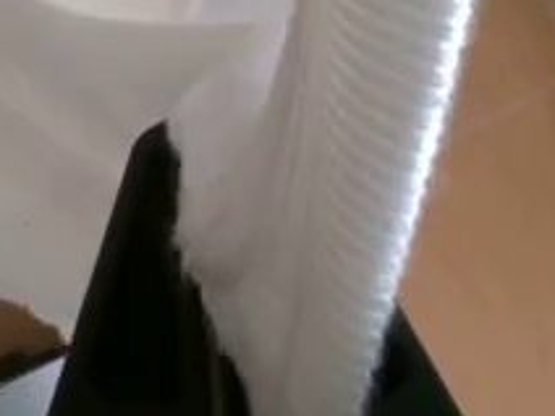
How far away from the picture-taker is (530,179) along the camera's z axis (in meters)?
1.600

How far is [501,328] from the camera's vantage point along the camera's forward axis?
151.9 centimetres

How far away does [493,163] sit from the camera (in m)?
1.575

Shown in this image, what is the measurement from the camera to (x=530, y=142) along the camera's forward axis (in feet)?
5.299

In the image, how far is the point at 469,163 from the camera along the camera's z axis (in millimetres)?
1556

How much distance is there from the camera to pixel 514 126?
160.8 centimetres

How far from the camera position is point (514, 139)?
63.11 inches

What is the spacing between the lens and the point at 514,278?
60.95 inches
